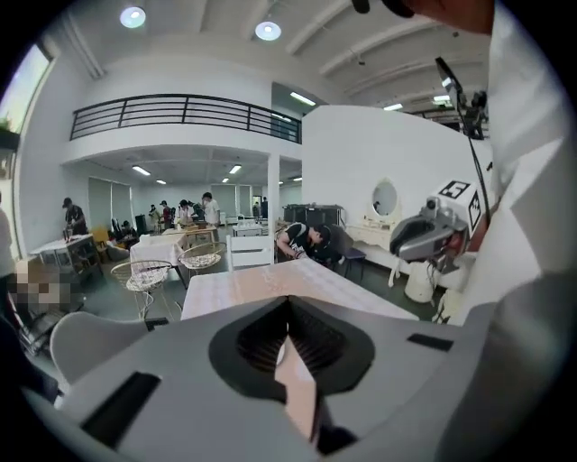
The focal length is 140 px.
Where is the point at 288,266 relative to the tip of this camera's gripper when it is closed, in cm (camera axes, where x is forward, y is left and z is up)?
(64.9, 0.6, -16.3)

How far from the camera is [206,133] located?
89.14 inches

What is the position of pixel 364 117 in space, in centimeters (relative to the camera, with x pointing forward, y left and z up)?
(201.0, -150.6, 217.6)

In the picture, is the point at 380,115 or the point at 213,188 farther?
the point at 213,188

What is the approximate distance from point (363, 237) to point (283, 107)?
5.06m

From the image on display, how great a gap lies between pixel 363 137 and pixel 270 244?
106.46 inches

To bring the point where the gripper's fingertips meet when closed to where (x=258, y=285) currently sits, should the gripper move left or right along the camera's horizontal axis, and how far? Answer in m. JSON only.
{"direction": "left", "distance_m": 0.136}

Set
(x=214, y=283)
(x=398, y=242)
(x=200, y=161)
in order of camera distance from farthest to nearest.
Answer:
1. (x=200, y=161)
2. (x=214, y=283)
3. (x=398, y=242)

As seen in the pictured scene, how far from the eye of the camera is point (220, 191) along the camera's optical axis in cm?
544.0

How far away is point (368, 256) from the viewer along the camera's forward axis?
2.22 m

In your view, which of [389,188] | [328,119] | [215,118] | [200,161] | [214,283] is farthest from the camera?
[200,161]

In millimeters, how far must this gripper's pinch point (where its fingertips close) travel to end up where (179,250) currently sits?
1802

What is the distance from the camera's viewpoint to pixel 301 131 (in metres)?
3.56

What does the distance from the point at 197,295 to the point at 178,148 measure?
11.742ft

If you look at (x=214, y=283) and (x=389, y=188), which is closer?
(x=214, y=283)

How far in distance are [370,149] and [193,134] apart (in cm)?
350.4

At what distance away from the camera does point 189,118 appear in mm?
2057

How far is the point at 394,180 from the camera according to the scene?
184.9cm

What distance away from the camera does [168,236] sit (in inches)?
61.34

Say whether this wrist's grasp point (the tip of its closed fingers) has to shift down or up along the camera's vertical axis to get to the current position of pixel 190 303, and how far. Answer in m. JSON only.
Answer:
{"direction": "down", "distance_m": 0.217}

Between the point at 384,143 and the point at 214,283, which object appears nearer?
the point at 214,283

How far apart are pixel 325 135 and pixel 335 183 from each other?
1.26 m

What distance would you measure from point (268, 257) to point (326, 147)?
3.03 metres

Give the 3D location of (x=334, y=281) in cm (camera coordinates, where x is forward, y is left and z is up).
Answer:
(61.2, -22.3, -25.2)

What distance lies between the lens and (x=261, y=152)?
305.3 centimetres

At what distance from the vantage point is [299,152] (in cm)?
368.9

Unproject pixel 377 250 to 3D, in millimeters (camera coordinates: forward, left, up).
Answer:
(2066, -1530, -370)
